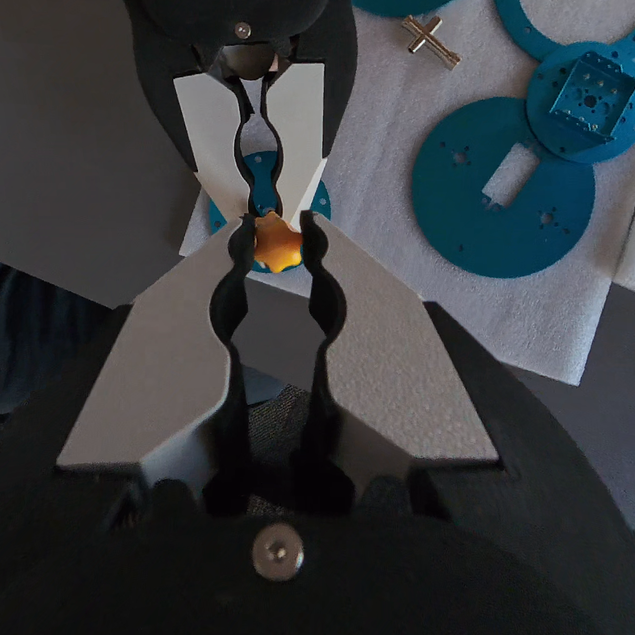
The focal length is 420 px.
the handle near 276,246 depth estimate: 5.4 inches
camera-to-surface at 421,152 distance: 10.9 inches
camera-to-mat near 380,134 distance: 10.8 inches
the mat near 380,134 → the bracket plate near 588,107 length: 5.4 inches
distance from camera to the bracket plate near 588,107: 10.9 inches
